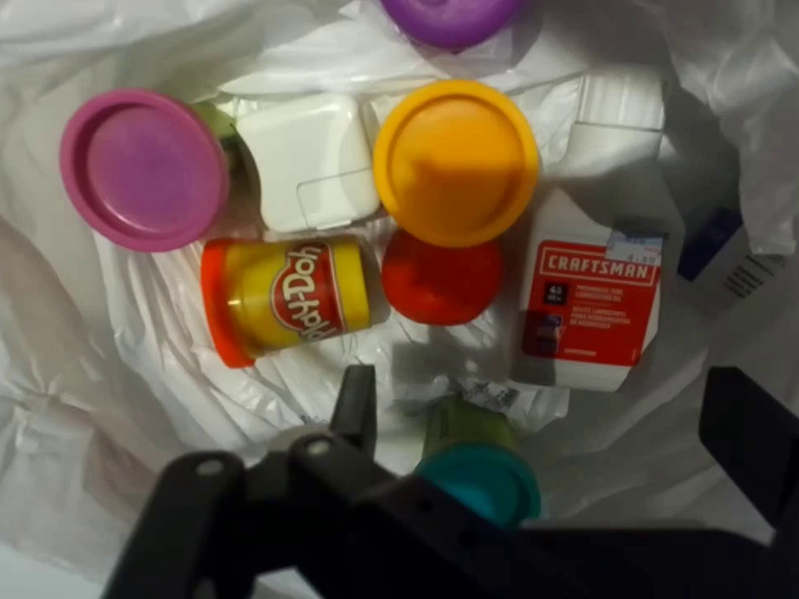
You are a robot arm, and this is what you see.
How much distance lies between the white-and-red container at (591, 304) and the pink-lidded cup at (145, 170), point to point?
15.6 cm.
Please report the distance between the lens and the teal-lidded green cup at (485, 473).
21.9 cm.
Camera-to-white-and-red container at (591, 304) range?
22.1 cm.
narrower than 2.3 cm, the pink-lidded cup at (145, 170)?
No.
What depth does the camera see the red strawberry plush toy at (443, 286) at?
21.7 cm.
